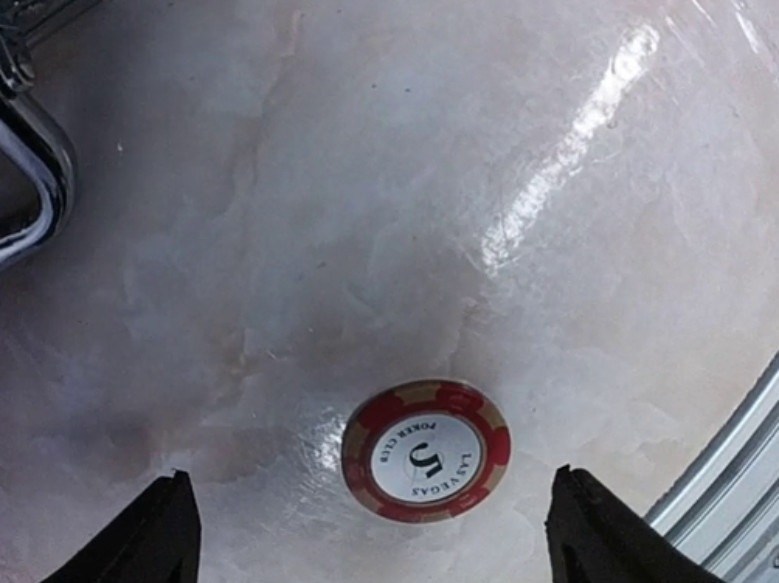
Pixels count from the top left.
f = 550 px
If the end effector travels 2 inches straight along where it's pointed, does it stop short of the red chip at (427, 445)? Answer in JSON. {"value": false}
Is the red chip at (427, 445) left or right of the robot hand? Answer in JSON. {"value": "right"}
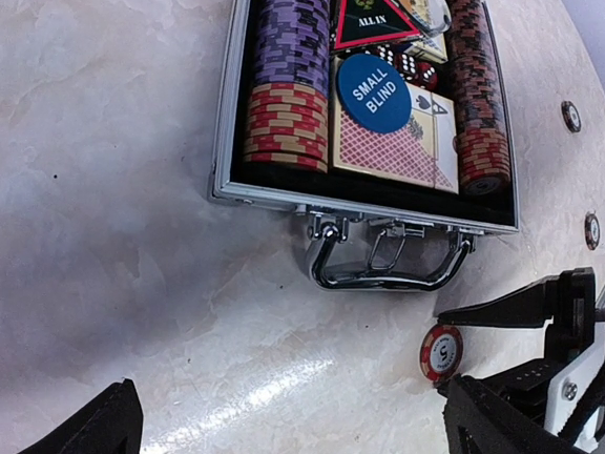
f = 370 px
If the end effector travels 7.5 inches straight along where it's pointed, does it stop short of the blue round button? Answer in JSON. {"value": false}
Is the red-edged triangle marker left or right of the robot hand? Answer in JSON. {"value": "right"}
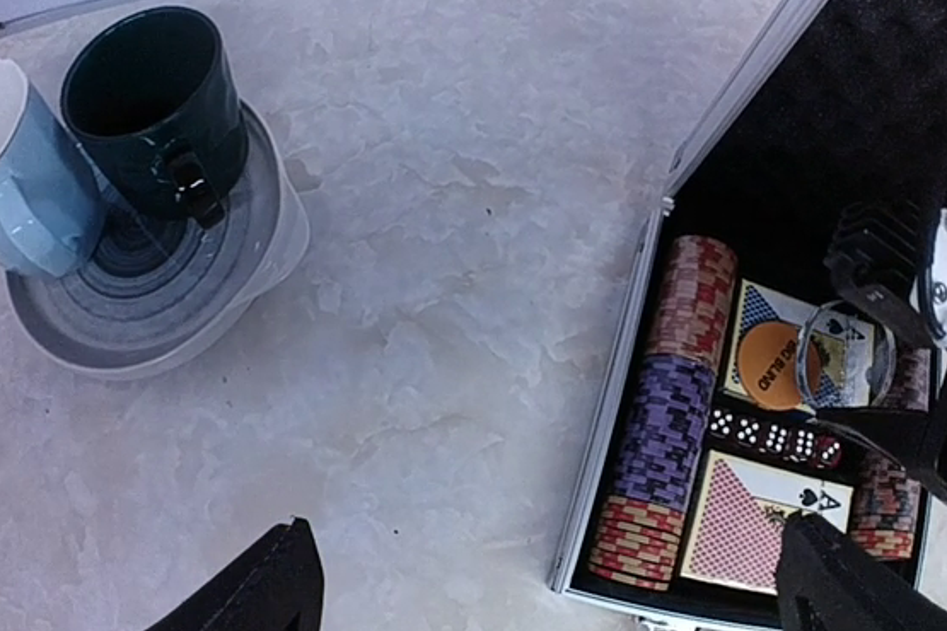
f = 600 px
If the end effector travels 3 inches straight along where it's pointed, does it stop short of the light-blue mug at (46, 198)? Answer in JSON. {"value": true}
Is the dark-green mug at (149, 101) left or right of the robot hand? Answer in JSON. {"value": "left"}
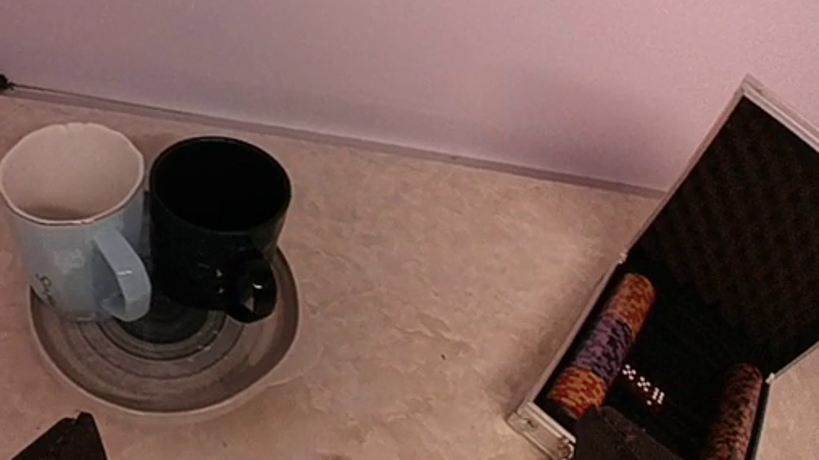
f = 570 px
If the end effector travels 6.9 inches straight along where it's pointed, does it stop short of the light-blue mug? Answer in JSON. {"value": true}
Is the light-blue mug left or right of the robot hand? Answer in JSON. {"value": "left"}
